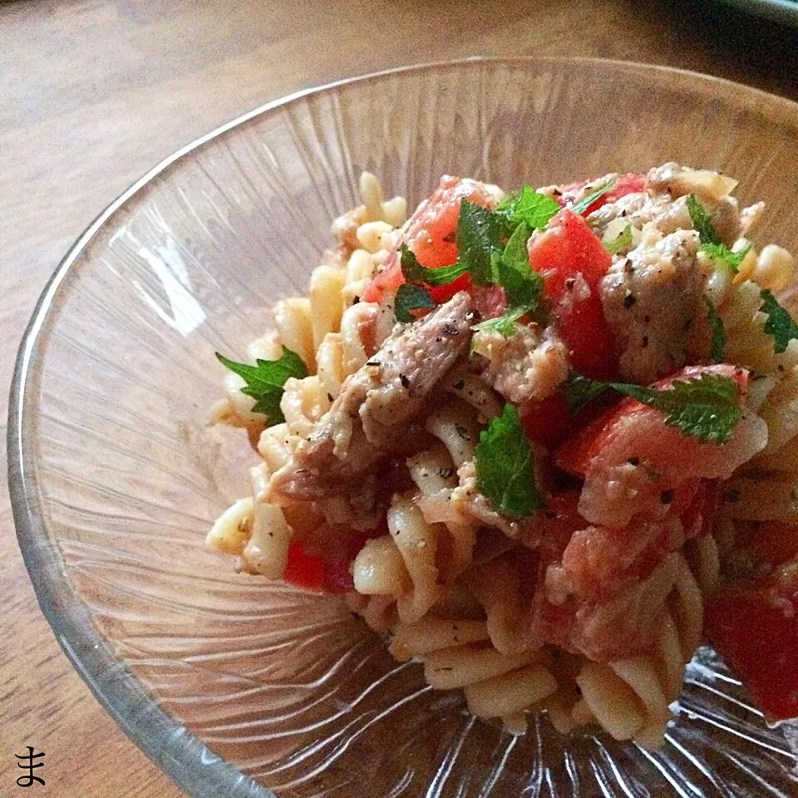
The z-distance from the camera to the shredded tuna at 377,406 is 212 millimetres.
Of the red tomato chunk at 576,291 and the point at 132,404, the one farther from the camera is the point at 132,404.
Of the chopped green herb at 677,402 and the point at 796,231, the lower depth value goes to the chopped green herb at 677,402.
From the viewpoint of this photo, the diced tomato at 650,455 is 200 millimetres away.
